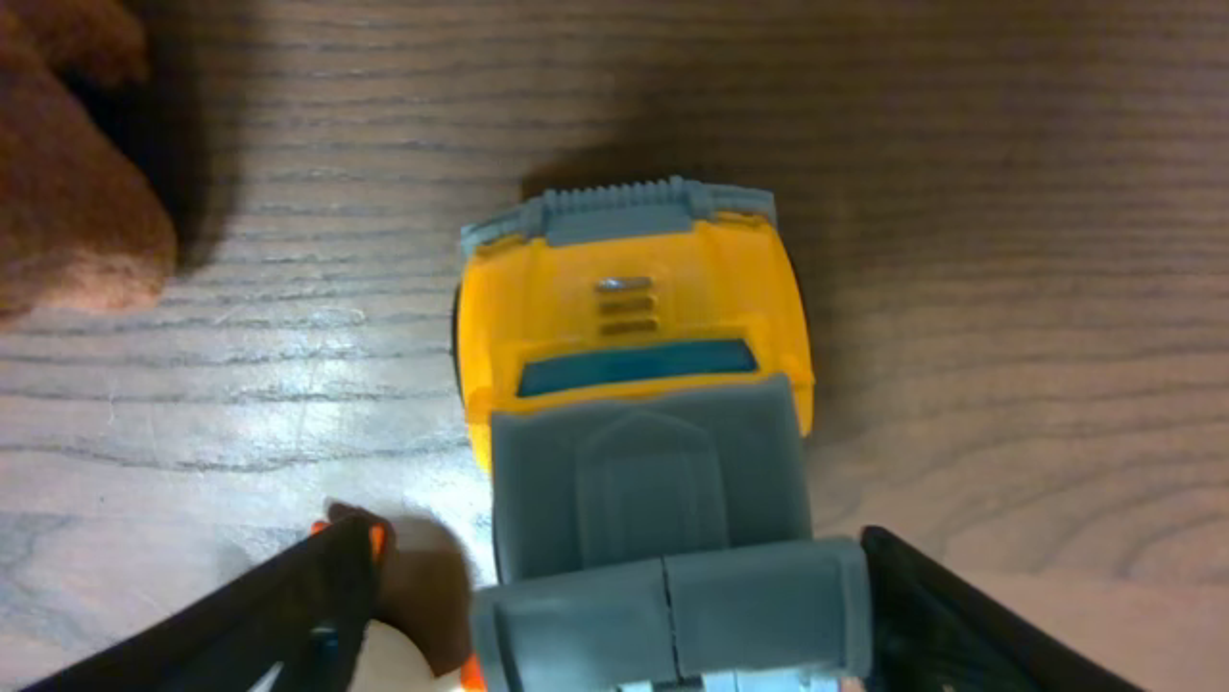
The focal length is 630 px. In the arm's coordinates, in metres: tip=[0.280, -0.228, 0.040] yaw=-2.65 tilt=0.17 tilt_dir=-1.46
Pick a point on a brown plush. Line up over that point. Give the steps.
Brown plush: pixel (87, 233)
Where the gripper would land: (607, 572)
Offset right in the picture ≈ -0.085 m
Offset up in the picture ≈ 0.048 m
Picture right, in the arm's axes = (cos(yaw), sin(yaw)) = (cos(-2.65), sin(-2.65)) = (-0.882, -0.472)
Picture up, in the arm's axes = (-sin(yaw), cos(yaw)) = (0.472, -0.882)
Move = offset right * picture right + offset up * picture up = -0.085 * (-0.882, -0.472) + 0.048 * (0.472, -0.882) = (0.098, -0.002) m
Goal = tip + move = (0.280, -0.228) + (0.098, -0.002) = (0.378, -0.230) m
Distance to move = sqrt(0.098^2 + (-0.002)^2) = 0.098 m
Lined up before moving (within 0.02 m)? 0.098 >= 0.02, so no
